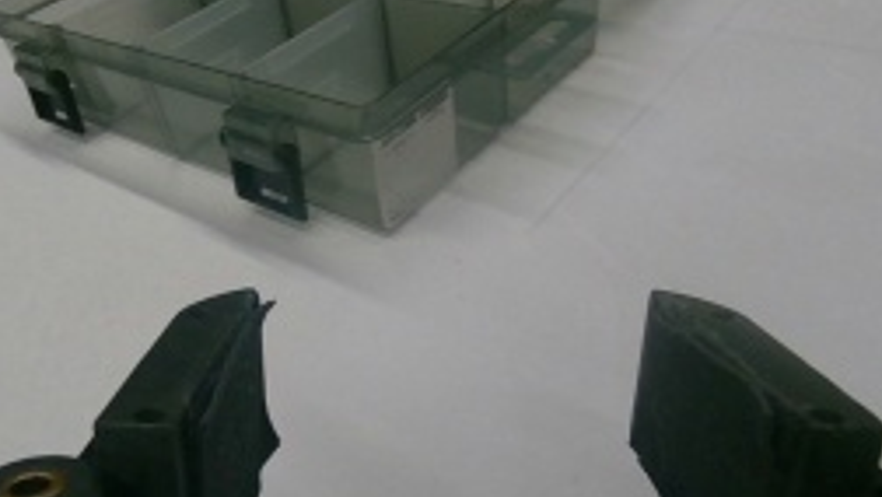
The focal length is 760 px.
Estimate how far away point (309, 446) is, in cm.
17.1
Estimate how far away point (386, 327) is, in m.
0.194
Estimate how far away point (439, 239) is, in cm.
21.5
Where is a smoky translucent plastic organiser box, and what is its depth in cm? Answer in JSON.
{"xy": [323, 57], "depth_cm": 23.5}
